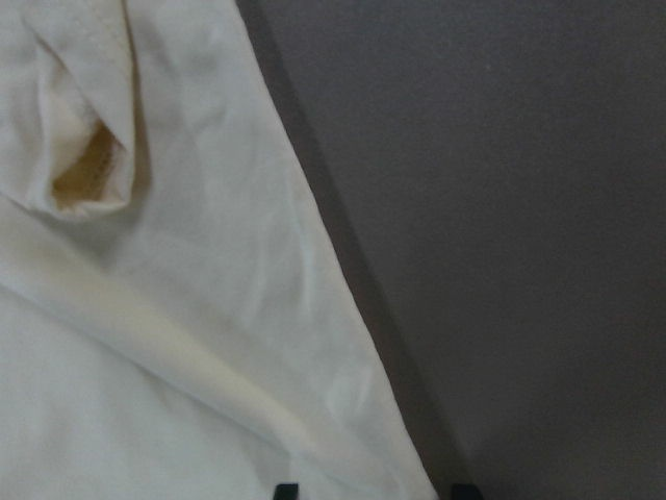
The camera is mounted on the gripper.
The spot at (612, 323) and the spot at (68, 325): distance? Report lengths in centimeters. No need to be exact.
Best guess: 18 cm.

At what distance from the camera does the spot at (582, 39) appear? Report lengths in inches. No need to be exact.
5 in or so.

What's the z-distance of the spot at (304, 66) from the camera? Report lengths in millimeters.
The depth is 151 mm.

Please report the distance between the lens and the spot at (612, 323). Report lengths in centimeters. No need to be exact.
Roughly 14 cm from the viewpoint.

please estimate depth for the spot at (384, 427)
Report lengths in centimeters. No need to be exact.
Looks like 15 cm.

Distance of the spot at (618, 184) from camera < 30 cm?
yes

